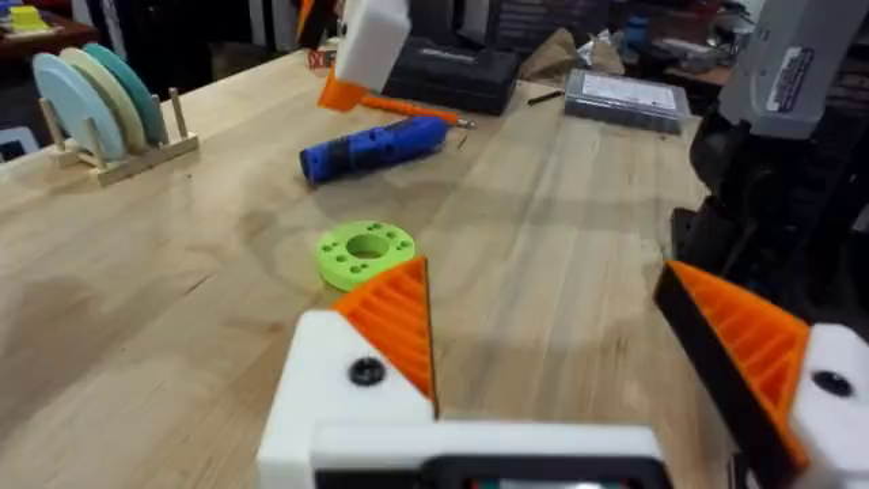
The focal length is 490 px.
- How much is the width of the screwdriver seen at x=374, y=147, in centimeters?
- About 4.9 cm.
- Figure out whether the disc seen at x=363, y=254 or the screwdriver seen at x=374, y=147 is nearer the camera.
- The disc.
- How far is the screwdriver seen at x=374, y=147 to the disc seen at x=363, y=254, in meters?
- About 0.176 m.
